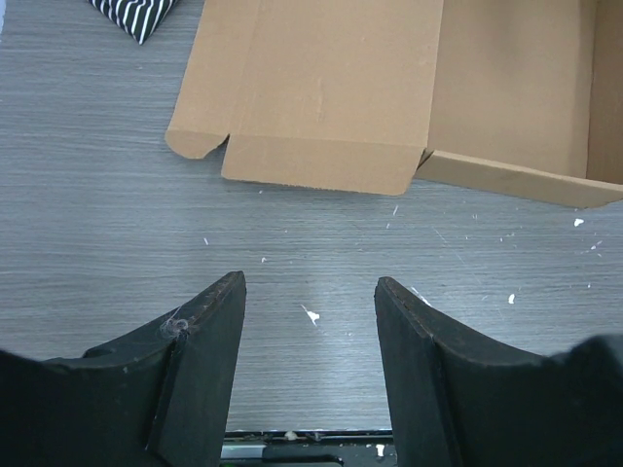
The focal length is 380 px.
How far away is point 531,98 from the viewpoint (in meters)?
0.396

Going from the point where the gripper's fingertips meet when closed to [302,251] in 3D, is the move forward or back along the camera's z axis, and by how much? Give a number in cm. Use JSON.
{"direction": "forward", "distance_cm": 20.9}

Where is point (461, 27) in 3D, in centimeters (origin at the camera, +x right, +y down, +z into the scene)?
(16.2, -22.4, 40.7)

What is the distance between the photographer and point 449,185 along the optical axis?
376 mm

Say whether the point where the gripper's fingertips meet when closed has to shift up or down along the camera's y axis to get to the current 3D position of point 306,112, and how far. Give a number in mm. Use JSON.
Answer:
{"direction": "up", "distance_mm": 121}

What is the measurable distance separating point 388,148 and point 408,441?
0.249 meters

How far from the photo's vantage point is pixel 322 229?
36.3 cm

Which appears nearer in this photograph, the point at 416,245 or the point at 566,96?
the point at 416,245

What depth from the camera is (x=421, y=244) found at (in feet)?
1.194

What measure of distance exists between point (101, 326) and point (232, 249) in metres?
0.134

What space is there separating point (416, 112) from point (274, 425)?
0.968 ft

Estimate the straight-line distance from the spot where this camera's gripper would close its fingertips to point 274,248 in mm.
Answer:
211

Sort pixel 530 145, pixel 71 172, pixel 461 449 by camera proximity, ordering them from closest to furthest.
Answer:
pixel 461 449, pixel 71 172, pixel 530 145

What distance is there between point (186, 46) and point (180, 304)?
0.262 metres

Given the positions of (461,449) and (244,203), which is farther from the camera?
(244,203)

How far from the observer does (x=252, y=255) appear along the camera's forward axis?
356 millimetres

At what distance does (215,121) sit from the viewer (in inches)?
12.93

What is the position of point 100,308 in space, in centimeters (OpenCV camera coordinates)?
(-19.1, 6.6, 34.2)

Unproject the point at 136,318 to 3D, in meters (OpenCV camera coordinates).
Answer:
(-0.158, 0.075, 0.342)

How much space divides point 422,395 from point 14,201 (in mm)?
414

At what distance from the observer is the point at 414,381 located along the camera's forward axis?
0.092 m

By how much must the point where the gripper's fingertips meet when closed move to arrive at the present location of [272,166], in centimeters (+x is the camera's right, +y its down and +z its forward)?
(-3.1, -7.4, 17.0)

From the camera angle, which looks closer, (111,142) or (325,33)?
(325,33)

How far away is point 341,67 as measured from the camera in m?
0.331

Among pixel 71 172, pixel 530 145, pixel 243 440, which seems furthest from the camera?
pixel 530 145

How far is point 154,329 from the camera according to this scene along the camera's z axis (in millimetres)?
91

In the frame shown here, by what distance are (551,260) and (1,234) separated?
0.521 metres
